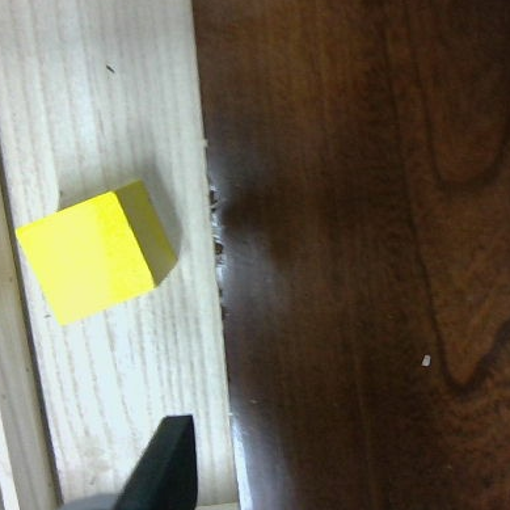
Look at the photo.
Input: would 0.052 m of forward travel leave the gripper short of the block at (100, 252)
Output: yes
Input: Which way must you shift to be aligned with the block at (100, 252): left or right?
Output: left
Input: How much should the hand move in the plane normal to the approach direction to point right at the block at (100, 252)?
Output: left by 0.119 m; up by 0.024 m
